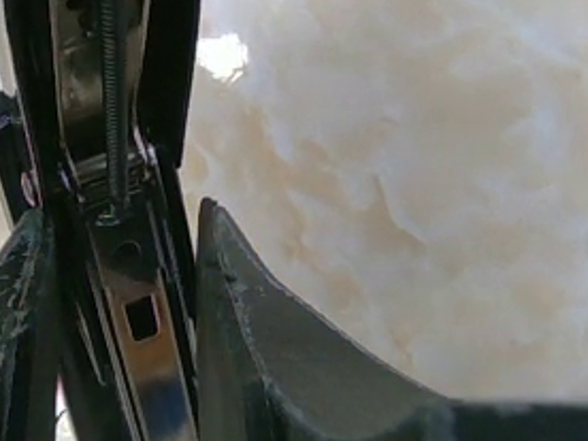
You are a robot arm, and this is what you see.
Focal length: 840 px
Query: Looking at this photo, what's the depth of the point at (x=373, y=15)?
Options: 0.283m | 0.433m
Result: 0.283m
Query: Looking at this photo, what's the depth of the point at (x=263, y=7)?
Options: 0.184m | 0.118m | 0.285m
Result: 0.285m
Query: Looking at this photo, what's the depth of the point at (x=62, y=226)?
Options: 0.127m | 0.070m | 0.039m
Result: 0.127m
